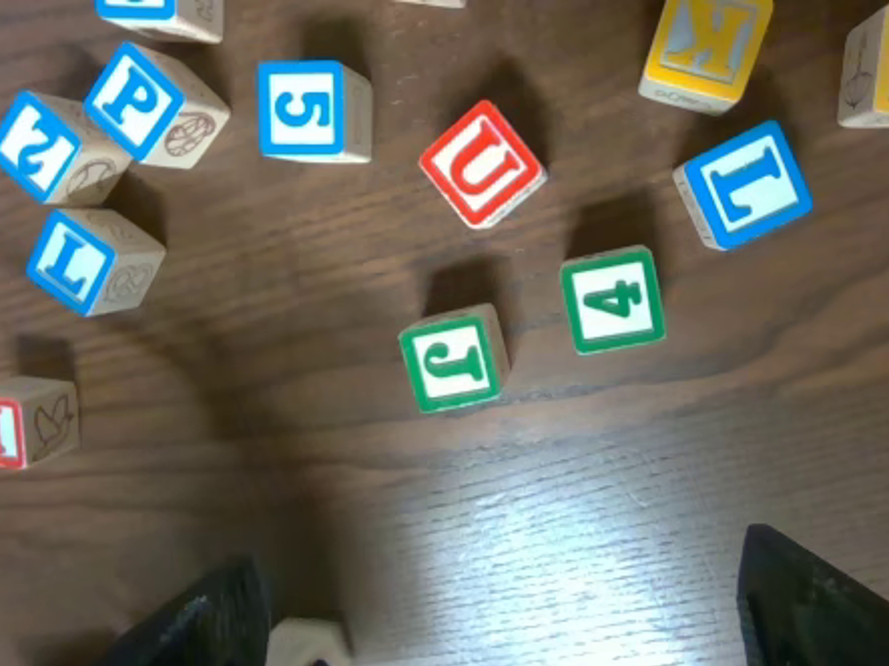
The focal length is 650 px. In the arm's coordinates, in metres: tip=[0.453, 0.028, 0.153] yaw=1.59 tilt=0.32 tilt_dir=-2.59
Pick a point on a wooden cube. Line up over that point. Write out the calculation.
Wooden cube: pixel (17, 414)
Going straight down, the gripper lands at: (557, 385)
Gap right in the picture: about -0.213 m
Gap up in the picture: about -0.014 m
Picture right, in the arm's axes = (cos(yaw), sin(yaw)) = (cos(1.59), sin(1.59)) = (-0.019, 1.000)
Picture up, in the arm's axes = (-sin(yaw), cos(yaw)) = (-1.000, -0.019)
Move = gap right * picture right + gap up * picture up = -0.213 * (-0.019, 1.000) + (-0.014) * (-1.000, -0.019) = (0.018, -0.213) m
New position = tip + move = (0.453, 0.028) + (0.018, -0.213) = (0.471, -0.185) m
Distance to move = sqrt(0.018^2 + (-0.213)^2) = 0.214 m
Lined up to begin with (within 0.02 m)? 0.214 >= 0.02, so no
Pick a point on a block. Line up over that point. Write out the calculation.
Block: pixel (480, 163)
Going straight down, the gripper lands at: (557, 385)
Gap right in the picture: about -0.023 m
Gap up in the picture: about 0.078 m
Picture right, in the arm's axes = (cos(yaw), sin(yaw)) = (cos(1.59), sin(1.59)) = (-0.019, 1.000)
Picture up, in the arm's axes = (-sin(yaw), cos(yaw)) = (-1.000, -0.019)
Move = gap right * picture right + gap up * picture up = -0.023 * (-0.019, 1.000) + 0.078 * (-1.000, -0.019) = (-0.078, -0.024) m
New position = tip + move = (0.453, 0.028) + (-0.078, -0.024) = (0.375, 0.004) m
Distance to move = sqrt((-0.078)^2 + (-0.024)^2) = 0.082 m
Lined up to begin with (within 0.02 m)? 0.082 >= 0.02, so no
